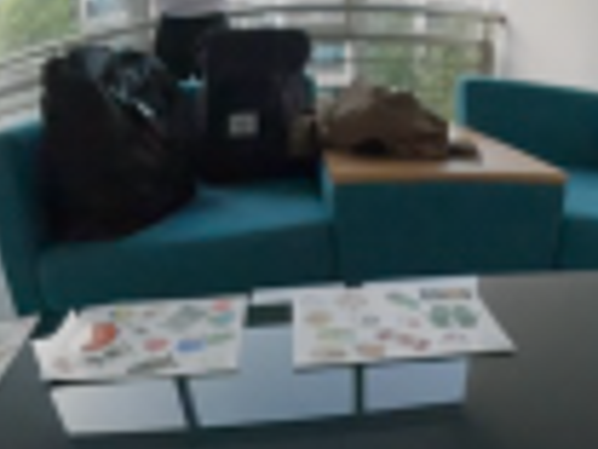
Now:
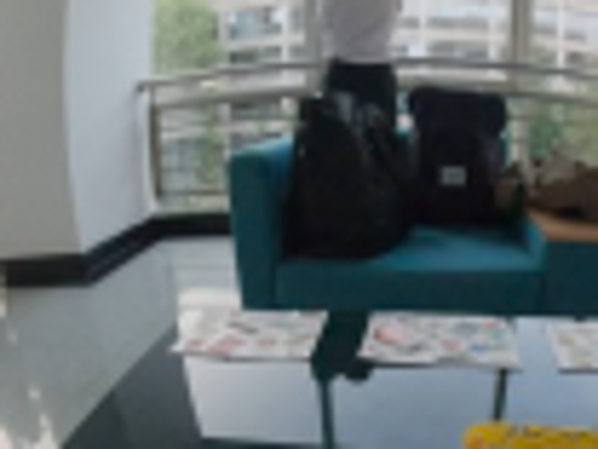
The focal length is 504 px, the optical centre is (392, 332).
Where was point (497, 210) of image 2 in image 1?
[294, 157]
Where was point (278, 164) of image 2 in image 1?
[30, 139]
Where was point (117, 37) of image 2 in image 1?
out of view
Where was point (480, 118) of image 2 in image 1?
[275, 55]
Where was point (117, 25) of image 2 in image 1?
out of view
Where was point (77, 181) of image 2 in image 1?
out of view
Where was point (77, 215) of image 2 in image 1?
out of view
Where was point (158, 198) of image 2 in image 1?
out of view
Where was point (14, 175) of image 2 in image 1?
out of view
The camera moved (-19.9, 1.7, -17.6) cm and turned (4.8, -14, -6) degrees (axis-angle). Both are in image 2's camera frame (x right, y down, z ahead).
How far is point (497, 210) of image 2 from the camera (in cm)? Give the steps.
Match in image 1: (294, 157)
Lens distortion: too large to triangulate
Depth ≈ 136.9 cm
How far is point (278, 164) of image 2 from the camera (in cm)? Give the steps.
Match in image 1: (30, 139)
Lens distortion: too large to triangulate
Depth ≈ 107.8 cm
